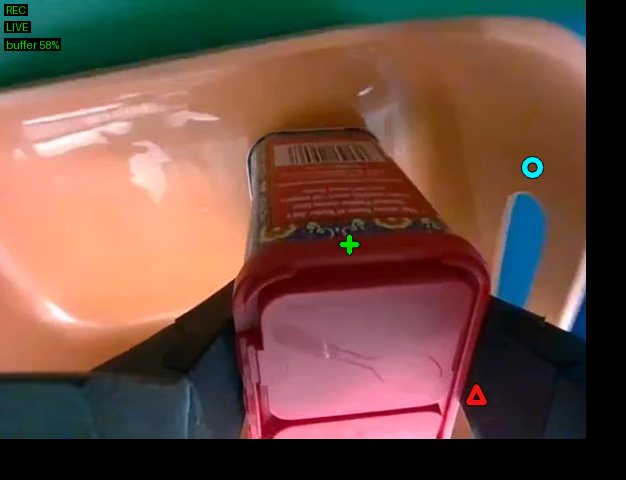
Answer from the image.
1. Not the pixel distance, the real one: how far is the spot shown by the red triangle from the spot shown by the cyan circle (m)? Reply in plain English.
Around 0.056 metres.
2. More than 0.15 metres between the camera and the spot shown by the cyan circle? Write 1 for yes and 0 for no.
0
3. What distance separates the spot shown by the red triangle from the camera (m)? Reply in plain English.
The depth is 0.078 metres.
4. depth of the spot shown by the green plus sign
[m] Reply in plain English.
Close to 0.068 metres.
